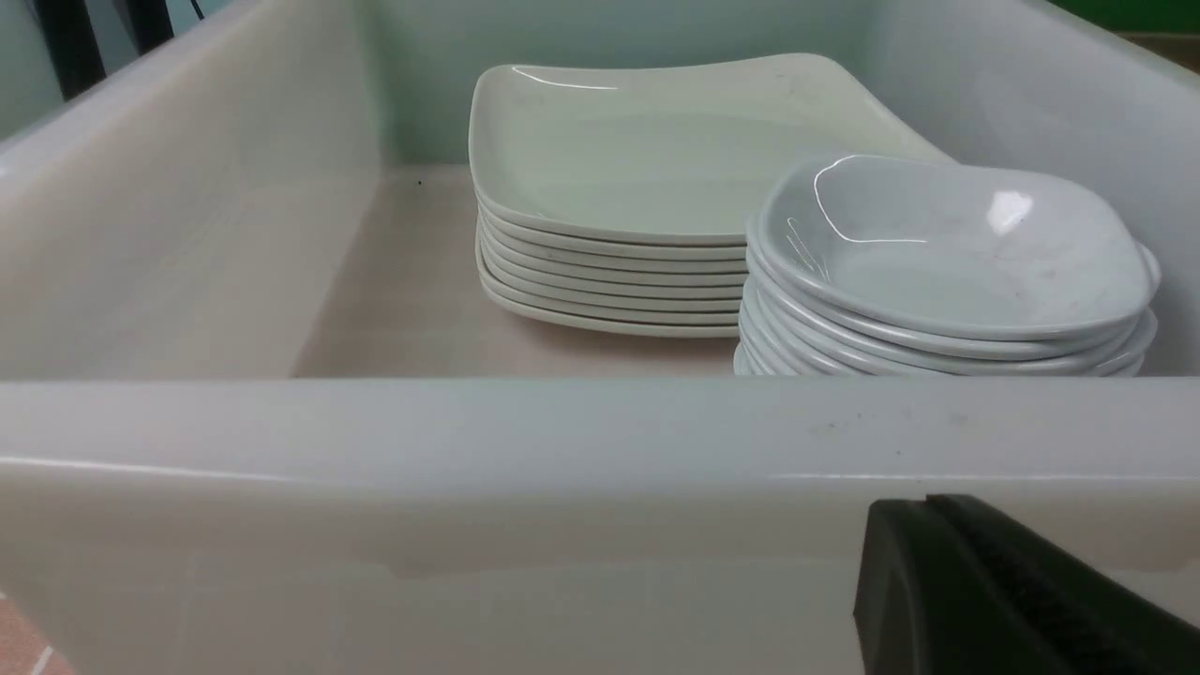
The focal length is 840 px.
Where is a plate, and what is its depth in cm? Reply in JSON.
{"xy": [626, 156], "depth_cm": 51.5}
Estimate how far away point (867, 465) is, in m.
0.13
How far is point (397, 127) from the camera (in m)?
0.59
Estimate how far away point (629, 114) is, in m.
0.55
